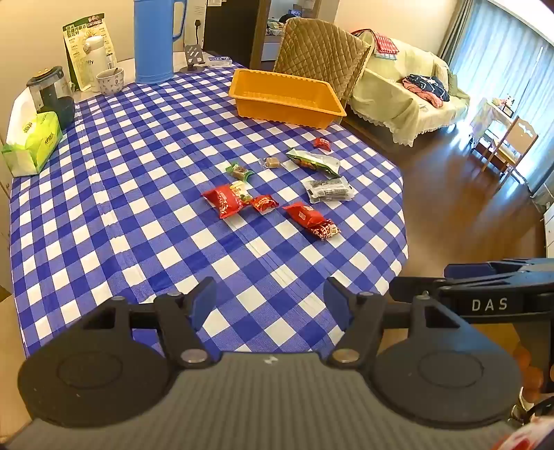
**Question:** In terms of distance to the camera, which is greater: the blue checked cloth @ (138, 215) or the small red candy @ (321, 143)?
**Answer:** The small red candy.

**Question:** Report the depth value at the green-white packet @ (311, 160). Answer in mm.
**Answer:** 476 millimeters.

**Question:** Report the depth value at the surface at (272, 140). Answer in mm.
**Answer:** 539 millimeters.

